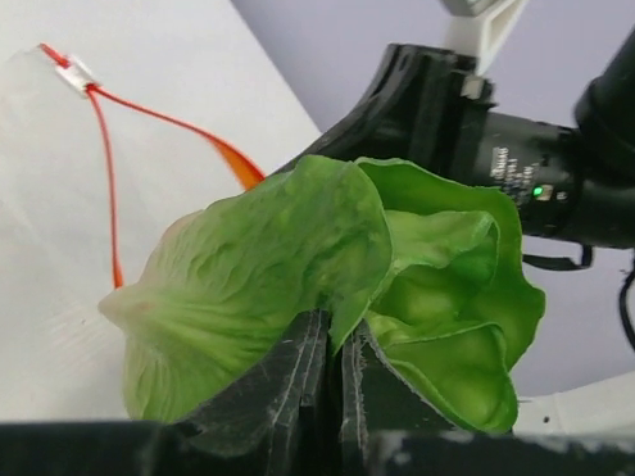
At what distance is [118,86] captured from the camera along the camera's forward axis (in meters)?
0.61

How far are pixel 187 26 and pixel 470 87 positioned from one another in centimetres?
61.9

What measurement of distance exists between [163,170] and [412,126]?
415 millimetres

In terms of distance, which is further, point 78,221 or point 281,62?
point 281,62

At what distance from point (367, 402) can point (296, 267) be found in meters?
0.07

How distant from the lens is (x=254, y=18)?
0.87 meters

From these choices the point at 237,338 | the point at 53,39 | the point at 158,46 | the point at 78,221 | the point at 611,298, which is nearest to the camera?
the point at 237,338

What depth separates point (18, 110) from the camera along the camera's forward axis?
1.684 ft

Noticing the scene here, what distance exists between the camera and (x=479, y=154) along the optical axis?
0.783ft

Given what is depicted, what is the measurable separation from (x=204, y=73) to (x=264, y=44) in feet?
0.63

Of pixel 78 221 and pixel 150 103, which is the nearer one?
pixel 78 221

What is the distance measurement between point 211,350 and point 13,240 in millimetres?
369

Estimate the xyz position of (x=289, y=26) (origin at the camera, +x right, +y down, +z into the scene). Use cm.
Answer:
(-4.1, -31.7, 85.3)

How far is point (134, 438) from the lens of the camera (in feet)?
0.11

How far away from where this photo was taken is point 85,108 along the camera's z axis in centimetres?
56.6

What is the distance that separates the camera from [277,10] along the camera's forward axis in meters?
0.85

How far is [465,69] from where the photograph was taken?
22.7cm

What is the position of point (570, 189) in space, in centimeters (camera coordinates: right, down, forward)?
(11.5, -2.2, 24.7)

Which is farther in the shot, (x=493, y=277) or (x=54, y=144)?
(x=54, y=144)

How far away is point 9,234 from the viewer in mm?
453

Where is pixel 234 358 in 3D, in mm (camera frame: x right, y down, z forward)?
(-21, 31, 145)

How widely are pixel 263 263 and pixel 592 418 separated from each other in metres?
0.47

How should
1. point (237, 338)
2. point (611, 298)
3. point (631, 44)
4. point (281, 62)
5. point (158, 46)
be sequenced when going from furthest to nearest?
1. point (281, 62)
2. point (611, 298)
3. point (158, 46)
4. point (631, 44)
5. point (237, 338)
